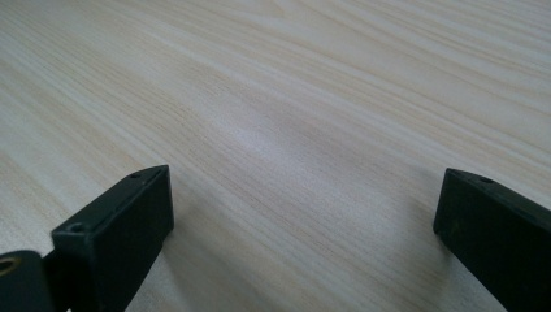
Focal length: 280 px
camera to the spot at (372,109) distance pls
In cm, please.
about 12.2 cm
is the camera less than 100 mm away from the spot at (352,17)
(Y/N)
N
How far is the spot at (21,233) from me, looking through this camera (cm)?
about 9.8 cm
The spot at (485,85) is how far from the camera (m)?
about 0.128 m
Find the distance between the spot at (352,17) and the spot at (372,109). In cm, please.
about 6.0 cm
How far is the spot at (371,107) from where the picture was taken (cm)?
about 12.2 cm
